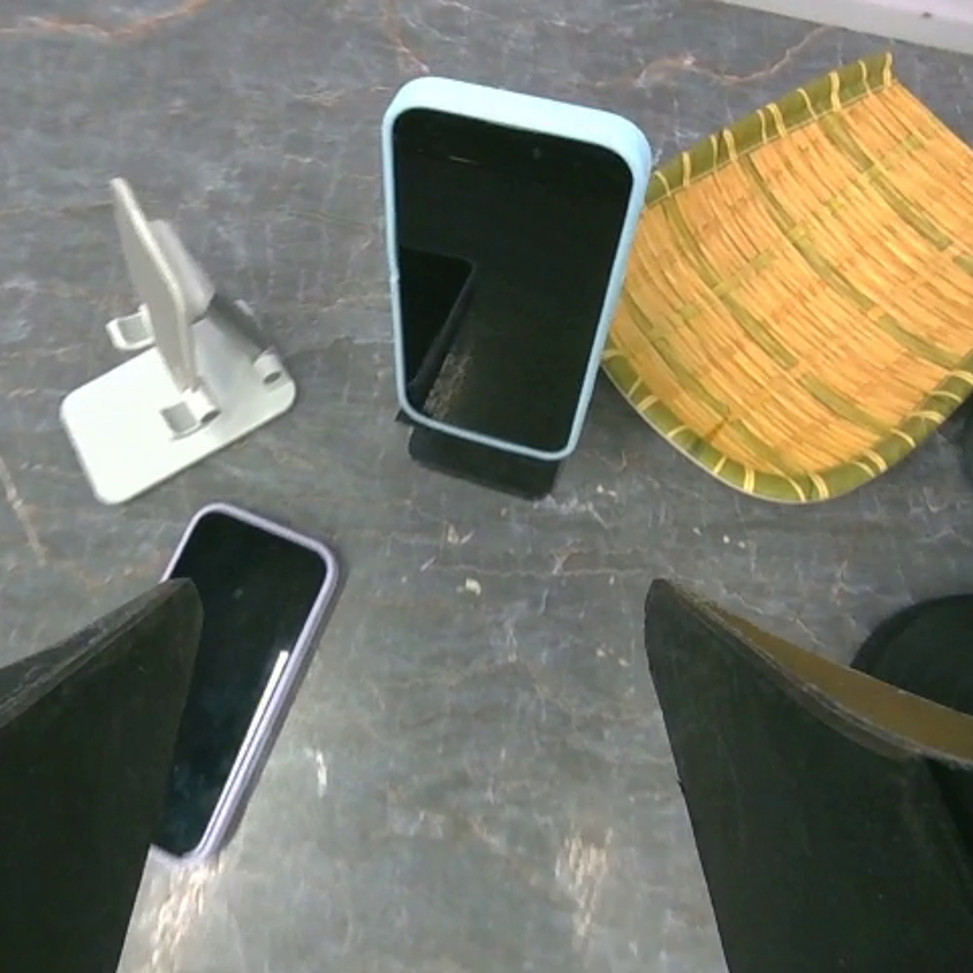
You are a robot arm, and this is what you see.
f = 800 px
Where's the blue phone at (x=511, y=264) relative to the claw, left or right?
1) right 2) left
1
what sideways move puts the gripper in line with the woven tray at (x=819, y=284)?
1) right: 19.0 cm 2) left: 19.0 cm
1
